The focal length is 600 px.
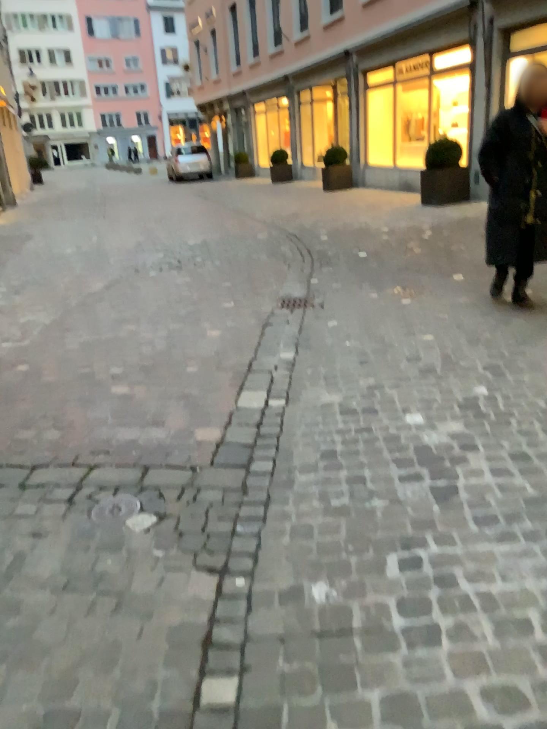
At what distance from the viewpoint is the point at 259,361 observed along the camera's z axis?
362cm

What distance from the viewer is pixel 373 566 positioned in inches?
72.0

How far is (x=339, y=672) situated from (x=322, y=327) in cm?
283

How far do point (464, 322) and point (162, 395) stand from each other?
209 cm

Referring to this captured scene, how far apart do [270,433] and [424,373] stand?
39.3 inches

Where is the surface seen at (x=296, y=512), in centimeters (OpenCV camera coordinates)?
(9, 56, 215)

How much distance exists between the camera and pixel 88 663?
5.11 feet

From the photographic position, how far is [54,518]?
2.19 m

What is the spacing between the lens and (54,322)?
477 centimetres

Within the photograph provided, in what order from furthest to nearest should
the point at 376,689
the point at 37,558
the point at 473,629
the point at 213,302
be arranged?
the point at 213,302
the point at 37,558
the point at 473,629
the point at 376,689

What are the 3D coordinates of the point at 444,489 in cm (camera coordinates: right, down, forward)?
(62, 48, 216)

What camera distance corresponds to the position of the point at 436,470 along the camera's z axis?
7.56ft

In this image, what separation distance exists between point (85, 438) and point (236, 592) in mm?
1291

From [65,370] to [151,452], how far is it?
1.33 meters

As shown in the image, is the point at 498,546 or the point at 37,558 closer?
the point at 498,546

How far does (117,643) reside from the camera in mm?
1616

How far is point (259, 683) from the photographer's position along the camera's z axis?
146cm

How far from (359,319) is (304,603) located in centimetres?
274

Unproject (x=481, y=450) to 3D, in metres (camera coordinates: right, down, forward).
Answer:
(0.84, 0.37, 2.41)

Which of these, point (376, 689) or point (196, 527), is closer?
point (376, 689)

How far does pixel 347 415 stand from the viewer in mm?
2824

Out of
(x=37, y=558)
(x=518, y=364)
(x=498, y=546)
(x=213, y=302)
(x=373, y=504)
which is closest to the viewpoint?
(x=498, y=546)

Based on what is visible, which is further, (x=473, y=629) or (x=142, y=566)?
(x=142, y=566)
